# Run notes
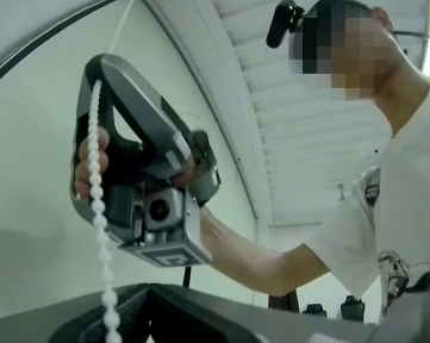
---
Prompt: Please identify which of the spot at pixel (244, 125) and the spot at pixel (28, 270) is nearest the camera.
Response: The spot at pixel (28, 270)

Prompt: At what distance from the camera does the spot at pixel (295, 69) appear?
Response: 144 centimeters

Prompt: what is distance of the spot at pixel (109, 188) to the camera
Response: 14 centimeters

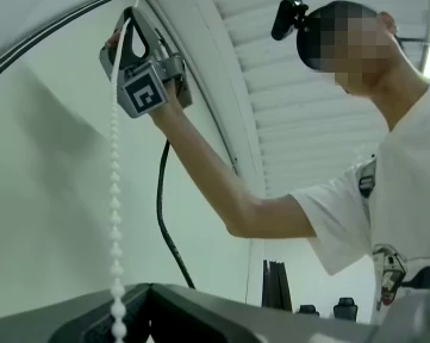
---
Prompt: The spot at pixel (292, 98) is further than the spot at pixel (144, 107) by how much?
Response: 141 centimeters

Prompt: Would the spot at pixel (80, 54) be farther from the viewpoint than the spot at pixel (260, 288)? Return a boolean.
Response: False

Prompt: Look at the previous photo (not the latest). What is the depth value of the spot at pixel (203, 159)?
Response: 18 centimeters

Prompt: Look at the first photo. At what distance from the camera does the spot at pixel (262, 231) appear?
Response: 319 centimeters

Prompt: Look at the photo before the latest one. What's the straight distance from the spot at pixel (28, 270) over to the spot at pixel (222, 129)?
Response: 153 centimeters

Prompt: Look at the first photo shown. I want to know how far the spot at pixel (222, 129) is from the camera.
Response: 155 centimeters

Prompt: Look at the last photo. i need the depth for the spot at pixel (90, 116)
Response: 30 centimeters

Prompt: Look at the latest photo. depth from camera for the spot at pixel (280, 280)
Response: 261 centimeters

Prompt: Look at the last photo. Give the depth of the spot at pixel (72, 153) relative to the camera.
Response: 25 centimeters

